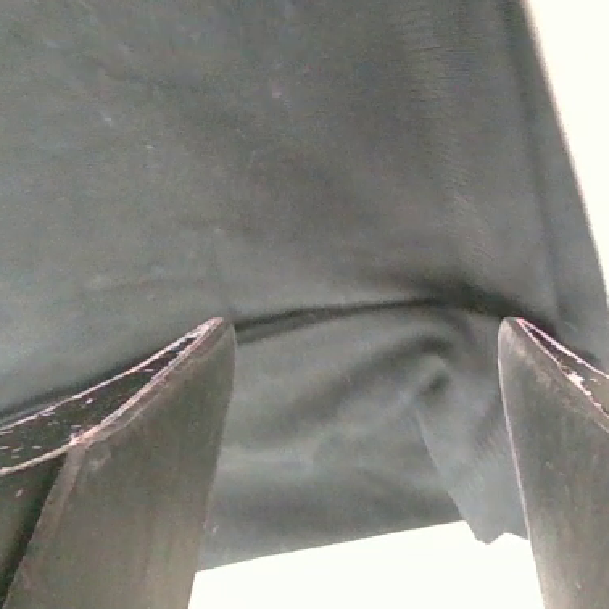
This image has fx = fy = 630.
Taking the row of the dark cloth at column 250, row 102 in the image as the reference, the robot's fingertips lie below it.
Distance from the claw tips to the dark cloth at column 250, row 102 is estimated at 7 centimeters.
